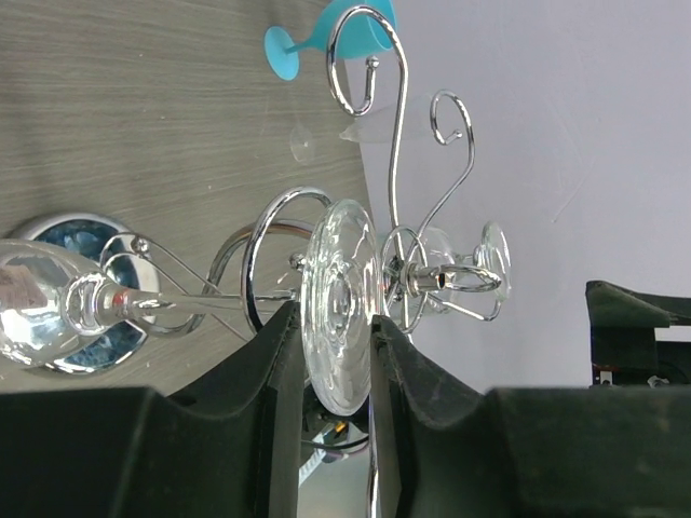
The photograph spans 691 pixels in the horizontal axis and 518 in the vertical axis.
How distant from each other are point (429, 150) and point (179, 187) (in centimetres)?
46.8

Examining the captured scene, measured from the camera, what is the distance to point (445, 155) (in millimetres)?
816

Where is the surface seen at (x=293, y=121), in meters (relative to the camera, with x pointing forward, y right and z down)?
(0.696, -0.078, -0.205)

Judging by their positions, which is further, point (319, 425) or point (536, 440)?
point (319, 425)

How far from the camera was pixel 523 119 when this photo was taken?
0.740 metres

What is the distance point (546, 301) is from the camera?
801mm

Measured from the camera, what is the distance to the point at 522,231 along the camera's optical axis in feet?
2.586

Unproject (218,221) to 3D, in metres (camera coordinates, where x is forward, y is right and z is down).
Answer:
(0.561, -0.152, -0.045)

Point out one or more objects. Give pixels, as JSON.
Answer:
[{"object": "wine glass", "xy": [340, 253]}]

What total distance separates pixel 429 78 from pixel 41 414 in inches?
33.12

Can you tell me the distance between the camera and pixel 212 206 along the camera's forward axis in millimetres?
554

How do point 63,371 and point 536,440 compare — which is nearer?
point 536,440

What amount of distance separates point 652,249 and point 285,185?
56.3 cm

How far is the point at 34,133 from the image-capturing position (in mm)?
394

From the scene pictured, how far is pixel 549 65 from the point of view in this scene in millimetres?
701

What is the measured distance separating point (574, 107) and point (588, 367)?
43.5 centimetres

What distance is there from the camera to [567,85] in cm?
69.7

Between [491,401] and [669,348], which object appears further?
[669,348]
